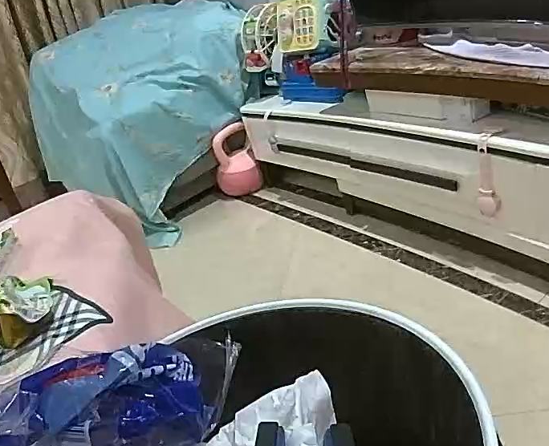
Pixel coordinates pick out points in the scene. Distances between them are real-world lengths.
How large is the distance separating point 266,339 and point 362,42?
1.26m

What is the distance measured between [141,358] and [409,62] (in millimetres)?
1029

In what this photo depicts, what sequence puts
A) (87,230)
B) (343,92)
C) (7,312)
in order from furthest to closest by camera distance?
(343,92)
(87,230)
(7,312)

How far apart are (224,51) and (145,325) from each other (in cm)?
146.8

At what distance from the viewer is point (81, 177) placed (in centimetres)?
189.4

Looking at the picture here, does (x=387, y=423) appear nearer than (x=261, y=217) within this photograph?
Yes

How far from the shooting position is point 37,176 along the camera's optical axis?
91.60 inches

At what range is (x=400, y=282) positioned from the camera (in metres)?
1.08

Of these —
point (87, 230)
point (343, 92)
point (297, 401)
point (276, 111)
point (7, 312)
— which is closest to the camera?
point (297, 401)

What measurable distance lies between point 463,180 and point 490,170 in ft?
0.26

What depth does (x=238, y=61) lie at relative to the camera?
5.530 ft

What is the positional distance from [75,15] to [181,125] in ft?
3.87

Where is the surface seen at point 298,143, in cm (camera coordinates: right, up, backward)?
(6.9, 23.9, -147.9)

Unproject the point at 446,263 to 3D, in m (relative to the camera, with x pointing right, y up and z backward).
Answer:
(0.395, -0.086, -1.087)

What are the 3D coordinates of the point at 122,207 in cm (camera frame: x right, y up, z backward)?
(-24.6, 3.1, -78.1)

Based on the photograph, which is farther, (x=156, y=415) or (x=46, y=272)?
(x=46, y=272)

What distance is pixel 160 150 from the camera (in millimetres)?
1651

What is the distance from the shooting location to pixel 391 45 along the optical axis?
4.112ft

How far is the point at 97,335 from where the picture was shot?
13.25 inches

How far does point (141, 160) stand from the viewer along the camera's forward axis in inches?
64.08

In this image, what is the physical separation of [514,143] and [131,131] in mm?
1191

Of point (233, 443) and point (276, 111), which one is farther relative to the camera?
point (276, 111)

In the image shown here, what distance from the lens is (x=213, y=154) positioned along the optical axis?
1762 millimetres
